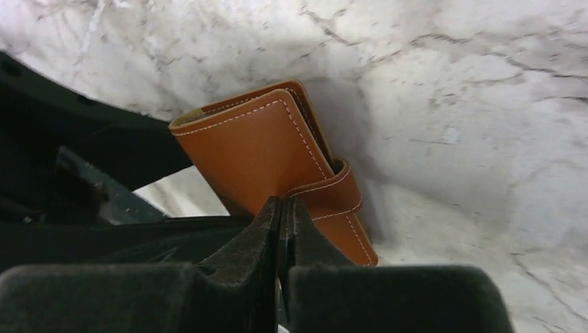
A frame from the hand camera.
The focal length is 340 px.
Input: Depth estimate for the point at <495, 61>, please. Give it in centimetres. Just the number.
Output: 11.5
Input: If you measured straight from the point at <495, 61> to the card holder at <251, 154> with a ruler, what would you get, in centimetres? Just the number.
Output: 9.8
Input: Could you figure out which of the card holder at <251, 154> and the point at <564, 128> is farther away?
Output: card holder at <251, 154>
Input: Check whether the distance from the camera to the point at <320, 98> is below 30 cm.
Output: yes
